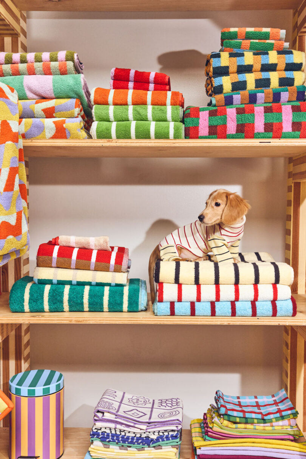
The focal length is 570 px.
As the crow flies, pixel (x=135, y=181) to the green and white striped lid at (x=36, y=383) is 0.67 m.
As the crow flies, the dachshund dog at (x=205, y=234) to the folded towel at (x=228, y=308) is 0.22 m.
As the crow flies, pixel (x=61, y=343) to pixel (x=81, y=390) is 0.16 m.
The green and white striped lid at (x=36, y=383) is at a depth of 1.55 m.
